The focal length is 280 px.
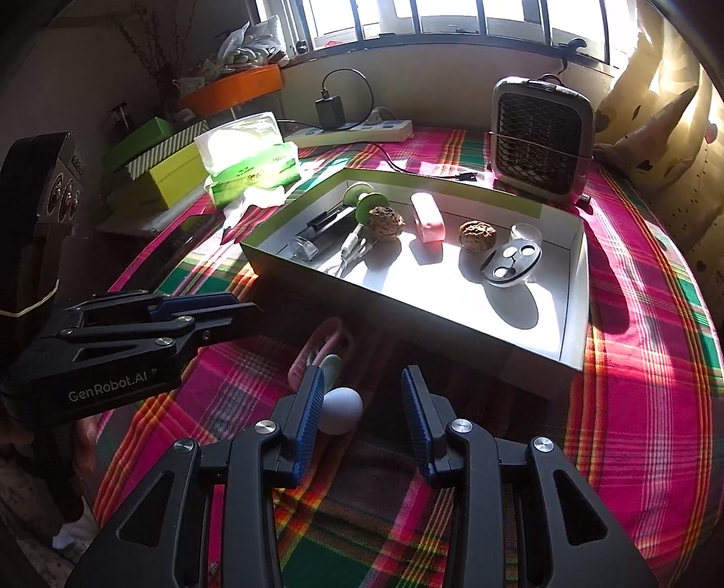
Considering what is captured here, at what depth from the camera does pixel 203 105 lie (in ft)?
1.520

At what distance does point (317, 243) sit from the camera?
220 millimetres

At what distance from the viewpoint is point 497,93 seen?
7.98 inches

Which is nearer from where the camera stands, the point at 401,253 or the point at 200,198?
the point at 401,253

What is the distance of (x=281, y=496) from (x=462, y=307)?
156 millimetres

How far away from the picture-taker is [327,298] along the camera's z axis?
0.184m

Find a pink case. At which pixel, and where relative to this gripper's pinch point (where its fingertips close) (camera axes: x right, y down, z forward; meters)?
(428, 217), offset (0.053, -0.104, 0.078)

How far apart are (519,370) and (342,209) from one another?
7.59 inches

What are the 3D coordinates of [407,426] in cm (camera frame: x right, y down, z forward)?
(2.4, 6.3, 13.2)

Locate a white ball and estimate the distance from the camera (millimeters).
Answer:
(342, 409), 120 millimeters

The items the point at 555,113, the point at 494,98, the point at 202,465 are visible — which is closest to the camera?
the point at 202,465

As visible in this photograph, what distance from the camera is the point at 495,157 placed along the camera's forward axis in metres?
0.253

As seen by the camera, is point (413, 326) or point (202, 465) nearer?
point (202, 465)

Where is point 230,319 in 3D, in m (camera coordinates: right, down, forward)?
(-0.066, 0.008, 0.132)

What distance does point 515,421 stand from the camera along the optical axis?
120mm

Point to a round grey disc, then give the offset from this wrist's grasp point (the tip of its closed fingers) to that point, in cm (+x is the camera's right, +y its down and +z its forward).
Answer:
(513, 262), offset (10.3, -6.4, 3.7)

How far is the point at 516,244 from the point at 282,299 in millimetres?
180

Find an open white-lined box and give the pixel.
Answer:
(575, 294)

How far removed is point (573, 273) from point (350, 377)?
0.175 m

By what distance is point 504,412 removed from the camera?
12.5cm

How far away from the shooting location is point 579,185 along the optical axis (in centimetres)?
19.9
